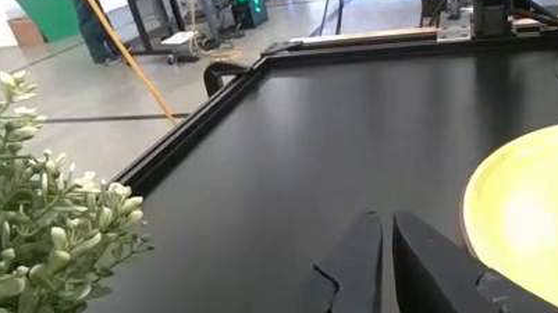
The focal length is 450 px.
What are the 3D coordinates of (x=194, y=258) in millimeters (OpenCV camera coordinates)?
(-65, 81, 371)

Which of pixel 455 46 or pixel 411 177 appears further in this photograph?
pixel 455 46

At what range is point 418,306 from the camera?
0.262 ft

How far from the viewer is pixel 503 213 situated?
0.976ft

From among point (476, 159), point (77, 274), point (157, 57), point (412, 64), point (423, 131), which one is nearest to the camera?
point (77, 274)

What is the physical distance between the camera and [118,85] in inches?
160.64

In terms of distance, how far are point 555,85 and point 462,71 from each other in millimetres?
125

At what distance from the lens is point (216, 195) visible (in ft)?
1.47

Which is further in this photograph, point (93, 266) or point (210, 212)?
point (210, 212)

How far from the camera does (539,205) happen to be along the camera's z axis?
298 millimetres

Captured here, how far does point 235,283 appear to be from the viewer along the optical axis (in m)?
0.33

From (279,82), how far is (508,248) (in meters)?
0.48

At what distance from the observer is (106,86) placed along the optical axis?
162.20 inches

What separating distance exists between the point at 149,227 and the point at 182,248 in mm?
57

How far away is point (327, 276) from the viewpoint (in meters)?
0.07

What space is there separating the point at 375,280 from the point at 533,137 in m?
0.35

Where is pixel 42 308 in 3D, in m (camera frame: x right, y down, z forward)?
(-0.076, 0.050, 0.159)

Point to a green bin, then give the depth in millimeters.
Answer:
(49,14), 6026 millimeters
